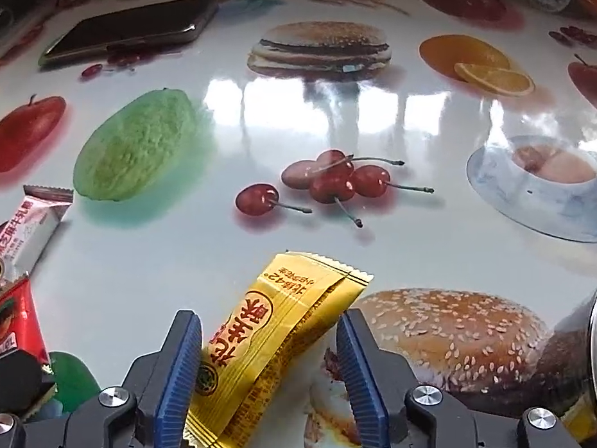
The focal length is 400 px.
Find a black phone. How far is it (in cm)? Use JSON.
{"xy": [169, 22], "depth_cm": 28.7}
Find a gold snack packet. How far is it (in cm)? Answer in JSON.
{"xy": [300, 292], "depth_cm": 12.2}
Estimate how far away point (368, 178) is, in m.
0.176
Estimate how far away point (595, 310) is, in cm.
7.6
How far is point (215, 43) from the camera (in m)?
0.271
